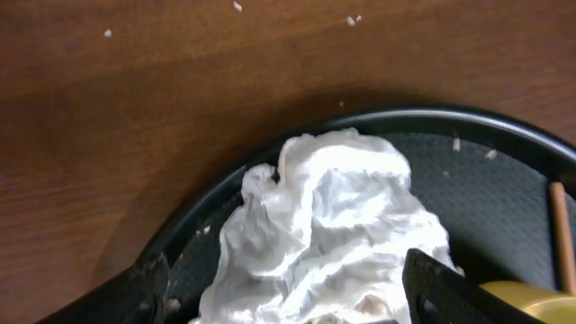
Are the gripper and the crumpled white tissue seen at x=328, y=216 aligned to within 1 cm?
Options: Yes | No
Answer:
No
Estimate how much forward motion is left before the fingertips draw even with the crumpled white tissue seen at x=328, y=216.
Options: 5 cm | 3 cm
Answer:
5 cm
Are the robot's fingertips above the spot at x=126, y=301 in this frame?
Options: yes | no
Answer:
yes
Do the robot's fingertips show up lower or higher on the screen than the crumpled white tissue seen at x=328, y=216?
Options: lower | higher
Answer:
lower
